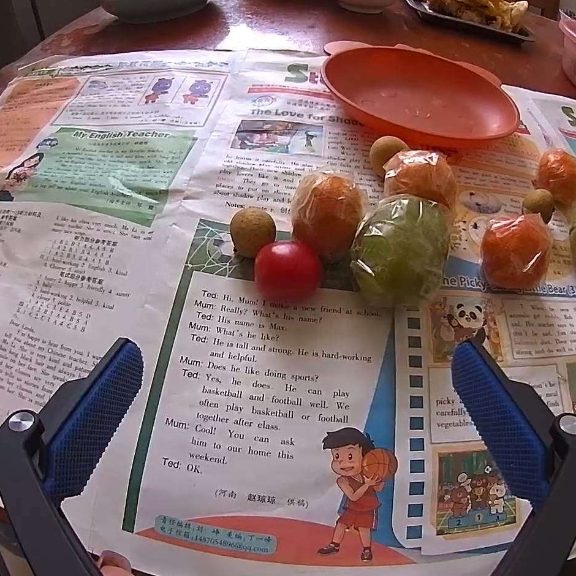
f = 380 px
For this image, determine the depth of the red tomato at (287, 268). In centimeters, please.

It's about 16.1 cm away.

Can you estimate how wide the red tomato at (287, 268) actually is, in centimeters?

It measures about 3.0 cm.

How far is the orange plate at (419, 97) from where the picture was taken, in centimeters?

28.9 cm from the camera.

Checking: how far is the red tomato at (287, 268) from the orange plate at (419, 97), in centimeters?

My estimate is 21.3 cm.

